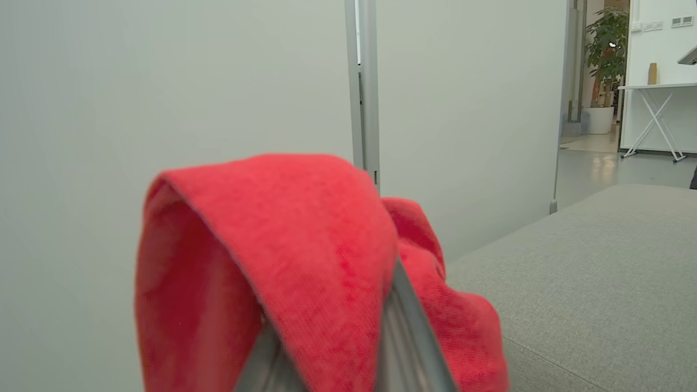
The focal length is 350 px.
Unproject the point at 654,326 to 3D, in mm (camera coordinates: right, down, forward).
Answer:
(395, 170, 446)

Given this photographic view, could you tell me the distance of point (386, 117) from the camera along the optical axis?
844 millimetres

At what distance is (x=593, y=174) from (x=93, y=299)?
3745 millimetres

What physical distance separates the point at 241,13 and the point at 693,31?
415.1cm

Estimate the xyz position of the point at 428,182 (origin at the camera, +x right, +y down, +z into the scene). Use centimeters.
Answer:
(22.7, -4.0, 97.8)

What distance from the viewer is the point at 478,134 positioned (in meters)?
1.076

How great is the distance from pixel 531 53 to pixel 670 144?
326.5 centimetres

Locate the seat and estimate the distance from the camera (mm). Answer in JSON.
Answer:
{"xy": [645, 277], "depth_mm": 552}

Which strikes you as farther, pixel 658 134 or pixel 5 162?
pixel 658 134

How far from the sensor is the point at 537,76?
1.221m

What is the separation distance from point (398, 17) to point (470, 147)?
45.3 cm

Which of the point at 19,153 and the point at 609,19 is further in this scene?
the point at 609,19

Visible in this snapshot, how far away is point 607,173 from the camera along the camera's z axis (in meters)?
3.170

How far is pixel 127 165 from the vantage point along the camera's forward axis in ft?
1.731

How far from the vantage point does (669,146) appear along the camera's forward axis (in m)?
3.299

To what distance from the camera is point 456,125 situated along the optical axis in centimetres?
100.7

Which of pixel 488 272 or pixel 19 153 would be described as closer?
pixel 19 153

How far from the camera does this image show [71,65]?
0.457m
